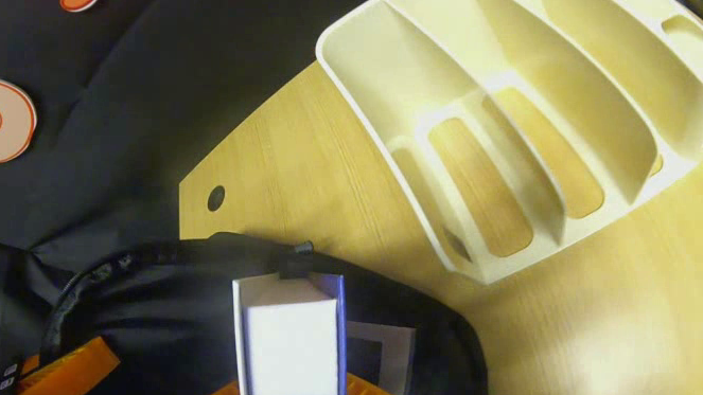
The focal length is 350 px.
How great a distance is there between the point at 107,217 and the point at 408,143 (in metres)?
0.761

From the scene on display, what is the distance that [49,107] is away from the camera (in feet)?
1.229

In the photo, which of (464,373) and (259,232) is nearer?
(464,373)

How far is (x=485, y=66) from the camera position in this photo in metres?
0.337

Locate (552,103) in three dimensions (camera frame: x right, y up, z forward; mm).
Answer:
(222, 120, 313)

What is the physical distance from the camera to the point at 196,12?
383mm

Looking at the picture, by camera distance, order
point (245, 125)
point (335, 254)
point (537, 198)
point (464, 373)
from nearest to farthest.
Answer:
point (464, 373) → point (537, 198) → point (335, 254) → point (245, 125)

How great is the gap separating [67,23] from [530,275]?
0.633 meters

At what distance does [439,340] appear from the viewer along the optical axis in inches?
10.20

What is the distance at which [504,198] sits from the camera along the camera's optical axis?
12.68 inches

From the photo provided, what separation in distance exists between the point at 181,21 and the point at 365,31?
293mm

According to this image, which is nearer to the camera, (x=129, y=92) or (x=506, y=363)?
(x=506, y=363)

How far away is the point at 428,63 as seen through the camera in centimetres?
31.7

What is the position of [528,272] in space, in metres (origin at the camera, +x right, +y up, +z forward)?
(0.169, -0.072, 0.285)

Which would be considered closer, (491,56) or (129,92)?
(491,56)

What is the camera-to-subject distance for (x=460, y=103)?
36.9 cm

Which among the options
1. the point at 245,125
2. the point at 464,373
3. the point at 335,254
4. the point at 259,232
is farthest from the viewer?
the point at 245,125

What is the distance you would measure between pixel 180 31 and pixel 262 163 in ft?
0.946

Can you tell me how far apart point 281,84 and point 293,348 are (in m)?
0.592

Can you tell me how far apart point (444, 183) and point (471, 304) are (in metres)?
0.143

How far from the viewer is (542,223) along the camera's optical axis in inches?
11.42

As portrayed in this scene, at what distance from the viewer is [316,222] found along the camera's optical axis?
0.458 m

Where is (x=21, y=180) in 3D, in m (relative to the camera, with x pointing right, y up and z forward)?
(-0.654, 0.069, 0.456)
